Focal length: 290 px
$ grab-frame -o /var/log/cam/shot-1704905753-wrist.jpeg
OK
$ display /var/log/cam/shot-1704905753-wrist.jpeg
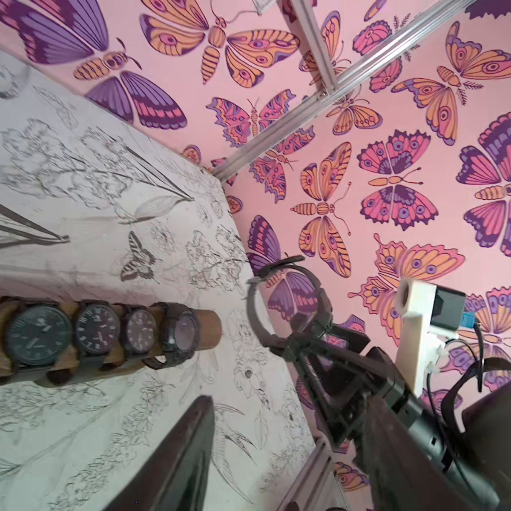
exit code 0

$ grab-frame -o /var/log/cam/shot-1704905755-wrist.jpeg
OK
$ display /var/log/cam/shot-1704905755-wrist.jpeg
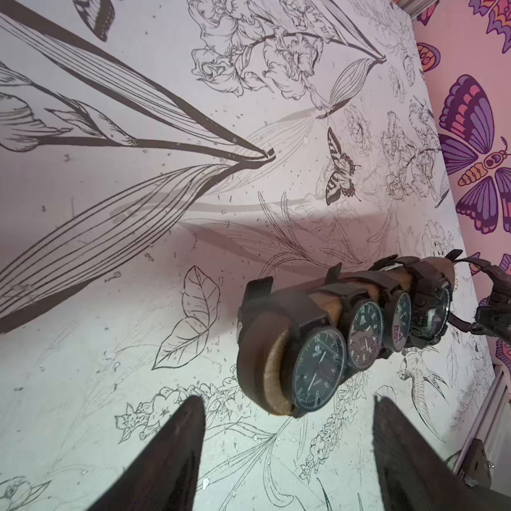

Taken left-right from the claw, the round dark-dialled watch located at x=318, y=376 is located 0.5 inches to the right.
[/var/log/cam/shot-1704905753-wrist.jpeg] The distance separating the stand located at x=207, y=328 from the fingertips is 12.3 inches.
